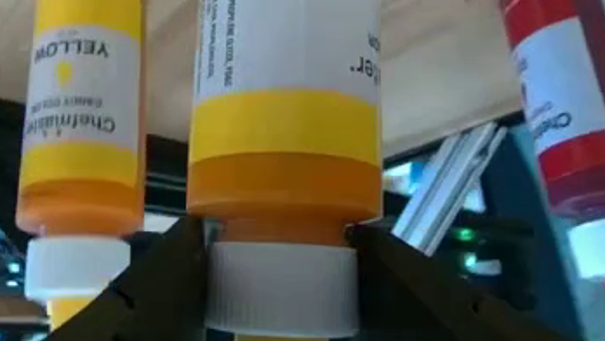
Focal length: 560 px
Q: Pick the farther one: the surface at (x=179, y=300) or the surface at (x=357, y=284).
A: the surface at (x=357, y=284)
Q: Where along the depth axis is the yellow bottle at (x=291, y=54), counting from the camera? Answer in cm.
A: ~9.3 centimeters
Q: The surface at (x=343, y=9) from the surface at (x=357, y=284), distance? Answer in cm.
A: ~4.7 centimeters
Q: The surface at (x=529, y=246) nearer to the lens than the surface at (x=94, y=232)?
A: no
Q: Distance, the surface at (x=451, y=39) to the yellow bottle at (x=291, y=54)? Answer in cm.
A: ~14.6 centimeters
